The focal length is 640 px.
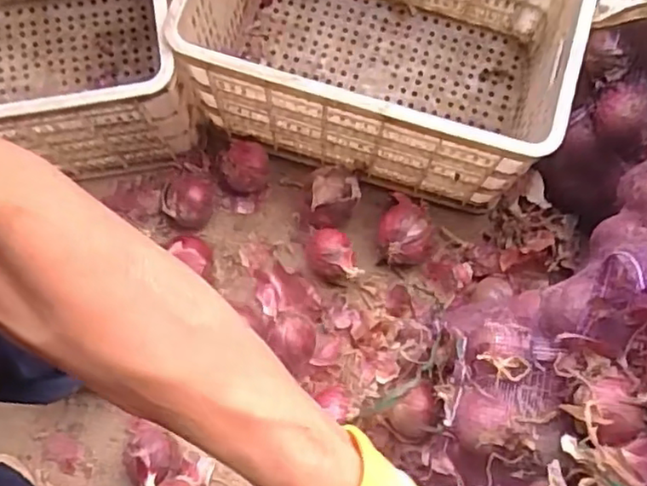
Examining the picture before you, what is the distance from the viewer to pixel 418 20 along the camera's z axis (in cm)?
112.5

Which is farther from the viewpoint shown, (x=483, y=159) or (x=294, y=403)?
(x=483, y=159)

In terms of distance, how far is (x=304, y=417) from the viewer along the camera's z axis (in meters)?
0.261

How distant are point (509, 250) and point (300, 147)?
0.370m

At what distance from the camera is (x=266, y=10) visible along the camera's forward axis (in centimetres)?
111.3

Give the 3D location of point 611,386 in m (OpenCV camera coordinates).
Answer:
(0.293, 0.146, 0.645)

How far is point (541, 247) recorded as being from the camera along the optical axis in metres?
1.005

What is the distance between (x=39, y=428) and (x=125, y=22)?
2.231 feet

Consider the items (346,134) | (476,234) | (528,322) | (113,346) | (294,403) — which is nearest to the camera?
(113,346)

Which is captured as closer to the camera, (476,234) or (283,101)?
(283,101)

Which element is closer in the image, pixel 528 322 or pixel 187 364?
pixel 187 364

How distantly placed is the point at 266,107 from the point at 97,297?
0.713 m

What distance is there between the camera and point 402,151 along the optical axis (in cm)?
93.1

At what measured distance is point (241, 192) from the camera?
1.041 m

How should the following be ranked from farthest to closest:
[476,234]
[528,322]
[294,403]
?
1. [476,234]
2. [528,322]
3. [294,403]

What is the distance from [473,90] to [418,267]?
12.69 inches

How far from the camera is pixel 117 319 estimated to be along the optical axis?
0.786 ft

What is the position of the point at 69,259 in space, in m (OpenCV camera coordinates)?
(-0.091, 0.006, 0.232)

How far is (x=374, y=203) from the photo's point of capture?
1082mm

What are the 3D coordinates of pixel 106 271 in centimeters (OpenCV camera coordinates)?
(-8.0, 1.1, 23.9)

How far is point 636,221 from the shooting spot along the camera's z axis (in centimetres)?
72.2

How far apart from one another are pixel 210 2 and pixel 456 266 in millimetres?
534

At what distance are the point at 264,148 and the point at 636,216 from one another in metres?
0.578
